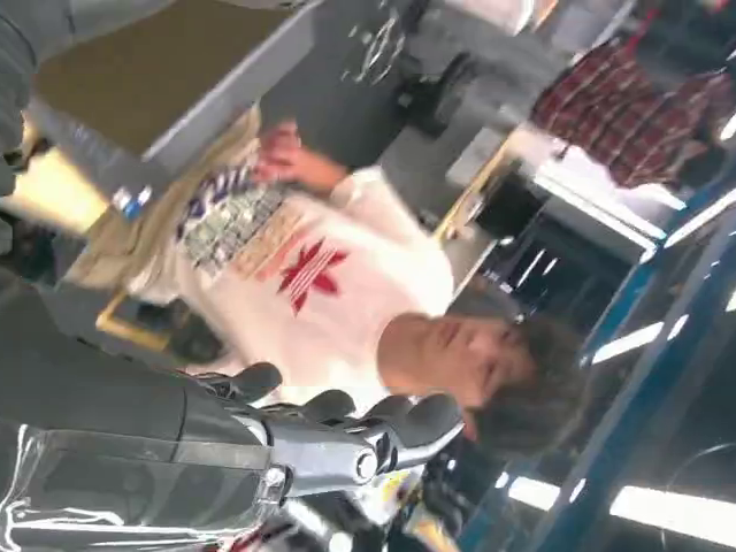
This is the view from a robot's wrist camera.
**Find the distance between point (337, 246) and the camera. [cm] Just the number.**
88.9

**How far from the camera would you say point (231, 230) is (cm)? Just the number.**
88.0

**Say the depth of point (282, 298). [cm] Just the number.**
87.6

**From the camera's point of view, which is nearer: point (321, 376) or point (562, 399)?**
point (562, 399)

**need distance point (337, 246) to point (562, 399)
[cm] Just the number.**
43.8

